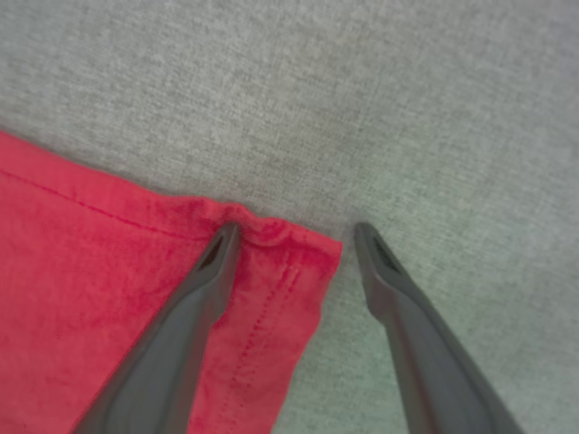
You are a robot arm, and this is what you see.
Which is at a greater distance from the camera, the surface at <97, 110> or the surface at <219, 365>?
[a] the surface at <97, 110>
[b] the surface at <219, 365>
[b]
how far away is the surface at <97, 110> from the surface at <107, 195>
2.4 centimetres
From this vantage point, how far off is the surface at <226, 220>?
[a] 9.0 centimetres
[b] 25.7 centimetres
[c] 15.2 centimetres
[a]
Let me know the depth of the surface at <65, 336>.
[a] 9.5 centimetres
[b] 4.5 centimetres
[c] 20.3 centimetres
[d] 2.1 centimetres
[a]
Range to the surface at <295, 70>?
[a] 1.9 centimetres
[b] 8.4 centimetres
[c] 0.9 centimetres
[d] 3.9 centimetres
[b]
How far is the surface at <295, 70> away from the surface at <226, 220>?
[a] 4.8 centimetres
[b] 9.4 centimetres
[a]
